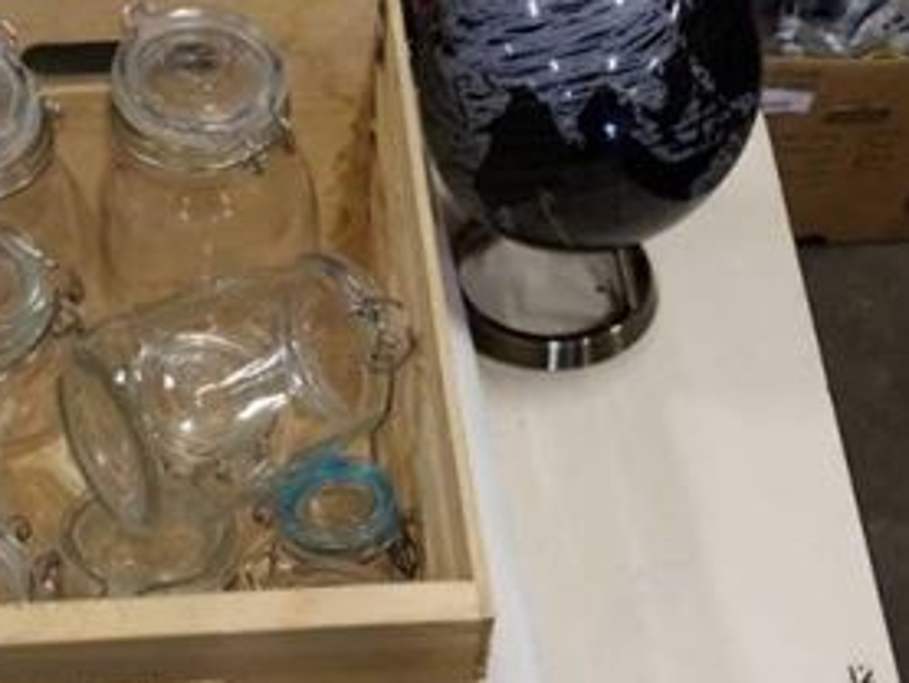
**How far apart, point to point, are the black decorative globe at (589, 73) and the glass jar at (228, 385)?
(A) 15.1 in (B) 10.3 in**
B

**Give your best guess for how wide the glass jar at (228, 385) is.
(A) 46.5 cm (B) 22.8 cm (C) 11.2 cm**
C

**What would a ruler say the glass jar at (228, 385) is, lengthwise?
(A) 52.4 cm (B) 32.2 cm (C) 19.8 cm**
C

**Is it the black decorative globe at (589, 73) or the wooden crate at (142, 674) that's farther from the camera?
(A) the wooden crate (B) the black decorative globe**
B

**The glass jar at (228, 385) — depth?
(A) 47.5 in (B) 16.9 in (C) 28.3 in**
A

